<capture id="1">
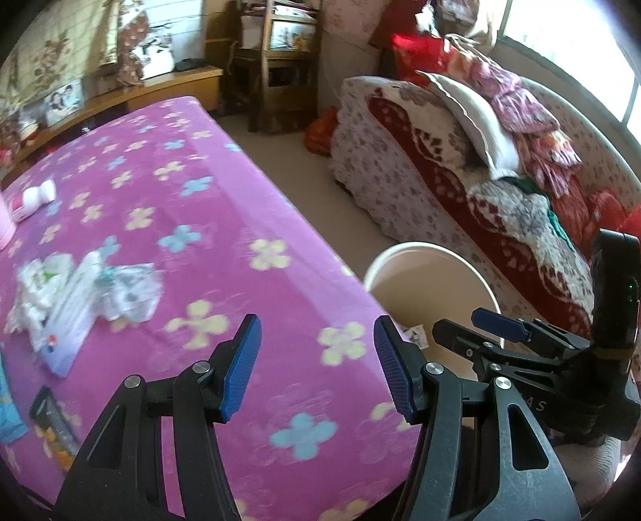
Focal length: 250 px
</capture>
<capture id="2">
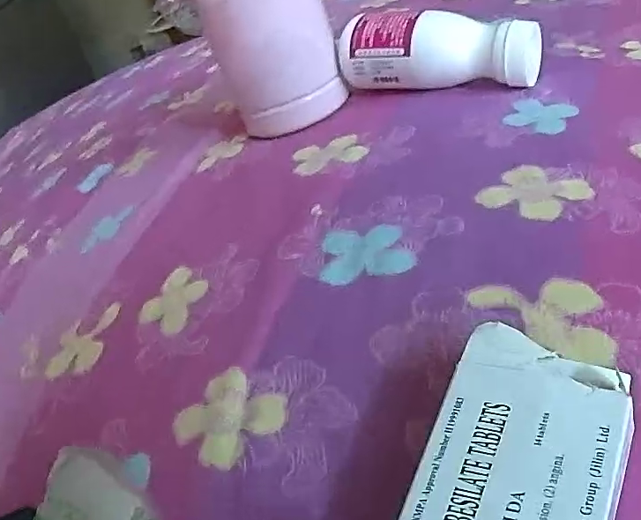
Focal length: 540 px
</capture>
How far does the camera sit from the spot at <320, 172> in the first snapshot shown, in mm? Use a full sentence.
By my estimate, the spot at <320, 172> in the first snapshot shown is 1109 millimeters from the camera.
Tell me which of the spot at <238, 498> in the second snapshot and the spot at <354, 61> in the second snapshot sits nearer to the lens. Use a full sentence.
Of the spot at <238, 498> in the second snapshot and the spot at <354, 61> in the second snapshot, the camera is closer to the spot at <238, 498> in the second snapshot.
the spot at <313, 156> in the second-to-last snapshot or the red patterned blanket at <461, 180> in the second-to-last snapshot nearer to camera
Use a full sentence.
Of the red patterned blanket at <461, 180> in the second-to-last snapshot and the spot at <313, 156> in the second-to-last snapshot, the one nearer the lens is the red patterned blanket at <461, 180> in the second-to-last snapshot.
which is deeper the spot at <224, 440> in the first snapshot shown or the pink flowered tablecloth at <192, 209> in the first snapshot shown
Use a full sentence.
Depth comparison of the spot at <224, 440> in the first snapshot shown and the pink flowered tablecloth at <192, 209> in the first snapshot shown: the farther is the pink flowered tablecloth at <192, 209> in the first snapshot shown.
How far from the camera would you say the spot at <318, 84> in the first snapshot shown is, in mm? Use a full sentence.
The spot at <318, 84> in the first snapshot shown appears at a camera distance of 1205 millimeters.
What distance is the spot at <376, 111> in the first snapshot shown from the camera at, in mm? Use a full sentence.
The spot at <376, 111> in the first snapshot shown lies at roughly 627 millimeters from the camera.
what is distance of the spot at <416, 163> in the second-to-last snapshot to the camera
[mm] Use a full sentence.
The camera depth at the spot at <416, 163> in the second-to-last snapshot is 616 millimeters.
